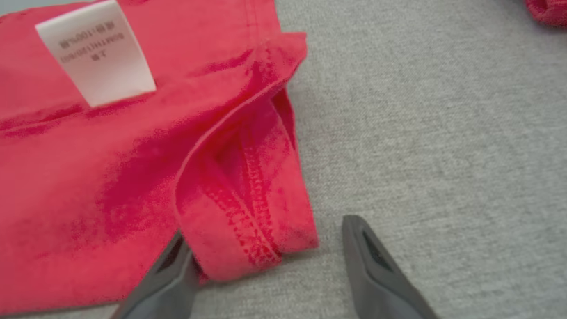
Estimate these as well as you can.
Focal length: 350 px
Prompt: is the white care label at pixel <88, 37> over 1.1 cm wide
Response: yes

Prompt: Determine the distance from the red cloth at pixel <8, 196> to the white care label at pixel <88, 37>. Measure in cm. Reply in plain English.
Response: A straight line from the red cloth at pixel <8, 196> to the white care label at pixel <88, 37> would be 6.1 cm long.

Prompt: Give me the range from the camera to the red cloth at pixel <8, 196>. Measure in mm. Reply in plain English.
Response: The red cloth at pixel <8, 196> has a depth from the camera of 118 mm.

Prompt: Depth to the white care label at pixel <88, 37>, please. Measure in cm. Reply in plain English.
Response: From where the picture was taken, the white care label at pixel <88, 37> is about 10.9 cm away.

